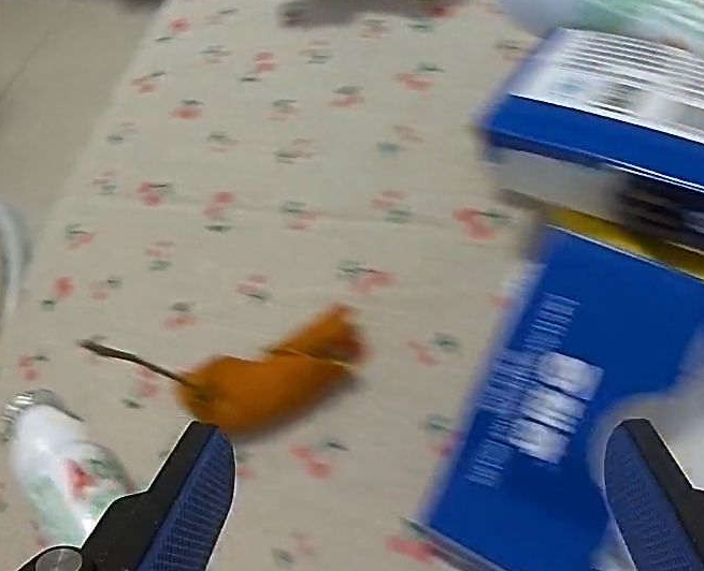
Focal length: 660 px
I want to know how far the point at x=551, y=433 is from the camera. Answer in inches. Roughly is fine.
Approximately 6 in.
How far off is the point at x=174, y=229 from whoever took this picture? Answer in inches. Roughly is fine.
Approximately 11 in.
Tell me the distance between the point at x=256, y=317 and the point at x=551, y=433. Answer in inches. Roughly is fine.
Approximately 5 in.
